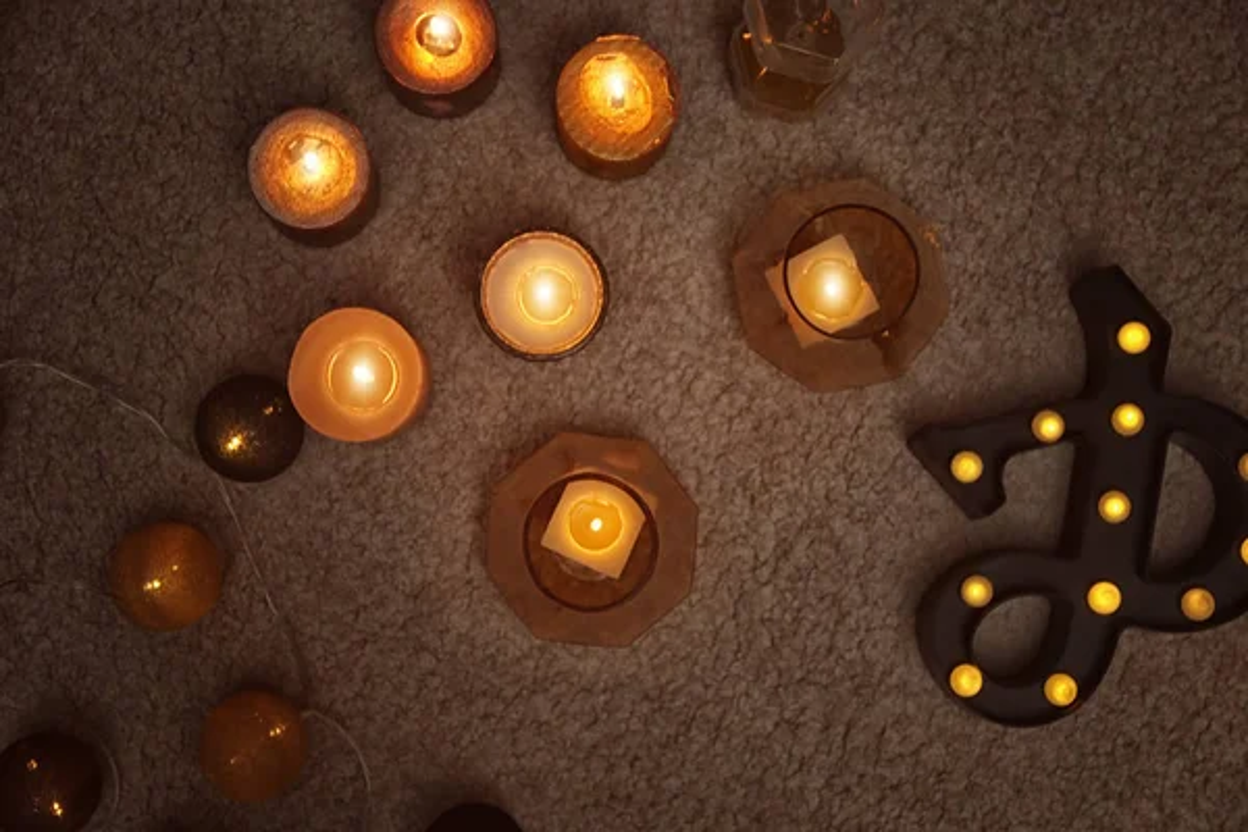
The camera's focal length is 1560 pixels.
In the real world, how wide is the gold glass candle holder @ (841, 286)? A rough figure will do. 12 cm
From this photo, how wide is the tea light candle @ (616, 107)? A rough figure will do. 6 cm
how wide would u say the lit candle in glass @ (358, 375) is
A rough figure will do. 7 cm
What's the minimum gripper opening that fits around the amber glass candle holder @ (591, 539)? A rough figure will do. 11 cm
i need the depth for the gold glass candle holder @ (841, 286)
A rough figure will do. 83 cm
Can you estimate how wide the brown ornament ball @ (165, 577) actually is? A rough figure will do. 6 cm
